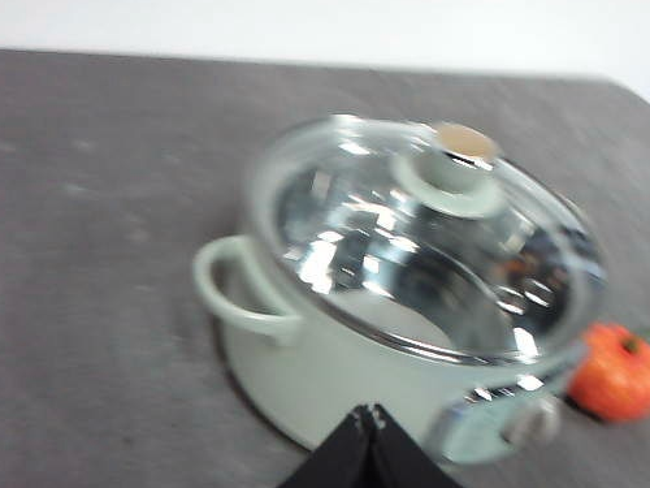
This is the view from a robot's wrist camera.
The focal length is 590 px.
The distance from the gripper fingertips to the pot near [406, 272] is what? No need to be exact.
Answer:
~377 mm
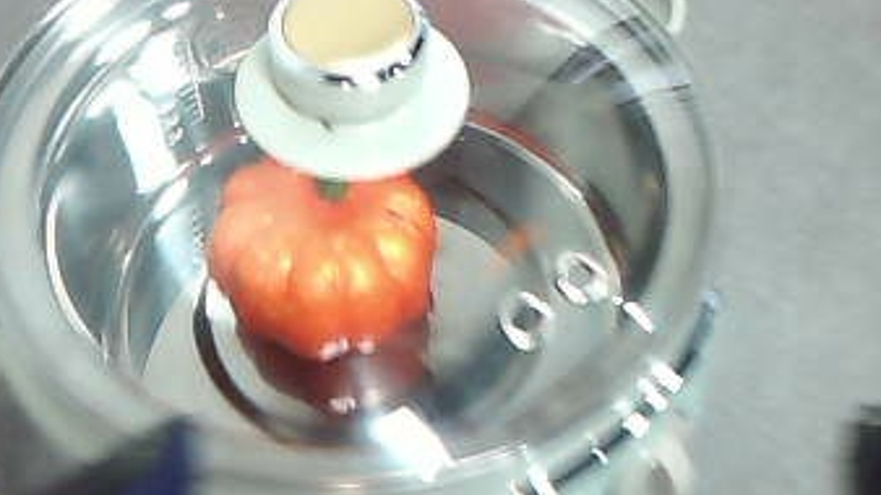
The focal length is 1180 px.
The distance from the gripper fingertips to the lid near [449, 366] is what? No need to be exact.
Answer:
~345 mm
